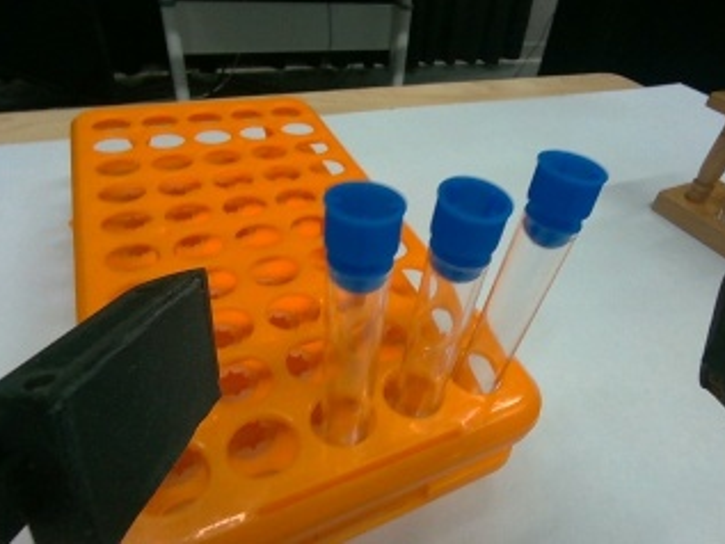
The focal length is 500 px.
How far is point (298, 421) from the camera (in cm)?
13.7
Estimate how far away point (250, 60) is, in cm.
203.6
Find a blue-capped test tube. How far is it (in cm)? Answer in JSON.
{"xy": [568, 177], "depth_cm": 11.0}
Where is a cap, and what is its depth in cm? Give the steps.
Location: (362, 204)
Edges: (365, 184), (365, 291)
Size in pixels = 291 - 184 = 107 px
True size ≈ 2.2 cm
Distance from the camera = focal length * true size / size in pixels = 500 * 2.2 / 107 = 10.3 cm
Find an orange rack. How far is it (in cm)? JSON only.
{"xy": [204, 177], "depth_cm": 22.5}
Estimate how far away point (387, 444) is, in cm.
13.5
